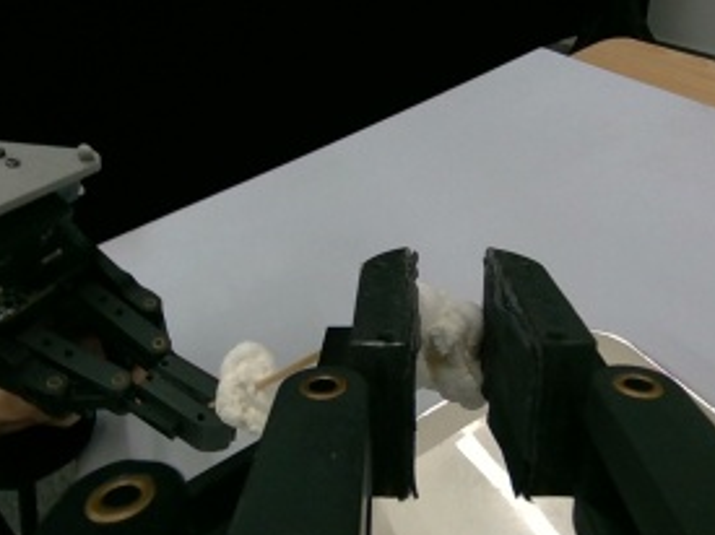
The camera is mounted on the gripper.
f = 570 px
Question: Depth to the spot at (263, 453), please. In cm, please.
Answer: 6.0 cm

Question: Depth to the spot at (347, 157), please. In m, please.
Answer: 0.519 m

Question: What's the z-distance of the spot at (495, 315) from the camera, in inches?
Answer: 3.8 in

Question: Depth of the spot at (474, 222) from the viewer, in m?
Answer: 0.391 m

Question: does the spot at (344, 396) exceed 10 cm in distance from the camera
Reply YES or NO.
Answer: NO

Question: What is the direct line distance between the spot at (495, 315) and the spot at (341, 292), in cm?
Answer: 28.2 cm

